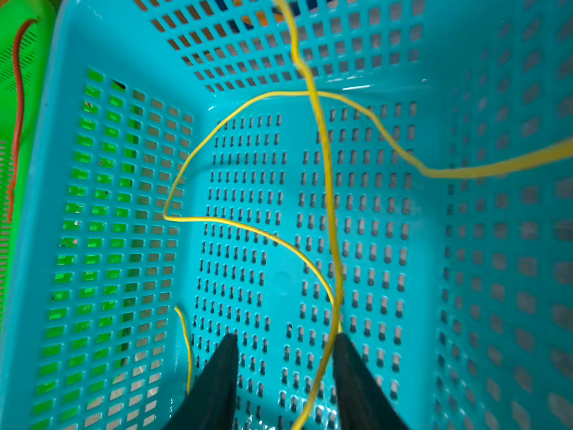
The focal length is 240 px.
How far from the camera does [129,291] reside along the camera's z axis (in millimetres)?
195

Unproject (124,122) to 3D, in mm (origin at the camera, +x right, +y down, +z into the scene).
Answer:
(-123, -65, 183)

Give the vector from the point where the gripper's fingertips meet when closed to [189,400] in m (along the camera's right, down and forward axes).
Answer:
(-0.025, -0.008, -0.038)

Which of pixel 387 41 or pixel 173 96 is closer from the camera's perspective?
pixel 387 41

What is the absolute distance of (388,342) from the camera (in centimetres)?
15.2

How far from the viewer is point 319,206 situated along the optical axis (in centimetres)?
17.8

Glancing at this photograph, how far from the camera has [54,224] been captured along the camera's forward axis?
0.511 feet

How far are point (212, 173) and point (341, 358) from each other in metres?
0.188

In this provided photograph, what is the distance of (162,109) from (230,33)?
8.7cm

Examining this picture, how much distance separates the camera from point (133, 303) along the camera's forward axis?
0.665ft

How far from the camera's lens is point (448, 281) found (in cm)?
12.6

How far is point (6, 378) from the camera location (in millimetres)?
143

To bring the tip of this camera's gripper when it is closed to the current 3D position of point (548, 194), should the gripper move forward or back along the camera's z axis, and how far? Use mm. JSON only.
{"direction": "back", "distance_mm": 28}

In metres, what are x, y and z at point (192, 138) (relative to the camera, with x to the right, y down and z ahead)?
(-0.088, -0.067, 0.226)

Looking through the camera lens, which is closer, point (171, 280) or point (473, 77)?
point (473, 77)

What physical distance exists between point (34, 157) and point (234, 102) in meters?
0.143

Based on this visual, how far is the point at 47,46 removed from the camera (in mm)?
185

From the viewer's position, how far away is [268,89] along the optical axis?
0.649 ft

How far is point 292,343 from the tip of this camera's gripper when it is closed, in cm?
9.1

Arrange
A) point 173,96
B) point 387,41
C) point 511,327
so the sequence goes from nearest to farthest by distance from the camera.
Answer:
point 511,327, point 387,41, point 173,96

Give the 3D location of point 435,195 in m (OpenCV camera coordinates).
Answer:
(0.090, -0.011, 0.144)

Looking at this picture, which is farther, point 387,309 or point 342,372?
point 387,309

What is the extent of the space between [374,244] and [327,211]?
38 millimetres

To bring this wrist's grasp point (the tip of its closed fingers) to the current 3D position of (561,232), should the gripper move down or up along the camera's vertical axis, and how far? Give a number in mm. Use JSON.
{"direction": "up", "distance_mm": 44}

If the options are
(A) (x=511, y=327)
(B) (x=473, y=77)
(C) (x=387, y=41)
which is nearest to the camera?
(A) (x=511, y=327)

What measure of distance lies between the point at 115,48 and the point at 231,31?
0.091 metres

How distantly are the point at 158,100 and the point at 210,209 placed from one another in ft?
0.312
